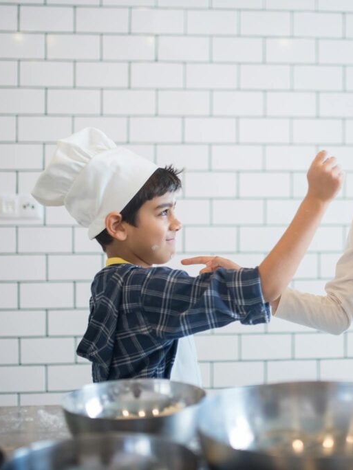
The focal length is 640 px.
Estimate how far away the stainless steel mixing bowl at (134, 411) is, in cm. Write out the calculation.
Edges: (62, 403), (197, 413)
Real size ≈ 20.1 cm
Size in the image = √((197 − 62)² + (413 − 403)²) = 135 px
Depth = focal length × real size ÷ size in the image = 640 × 20.1 ÷ 135 = 95.3 cm
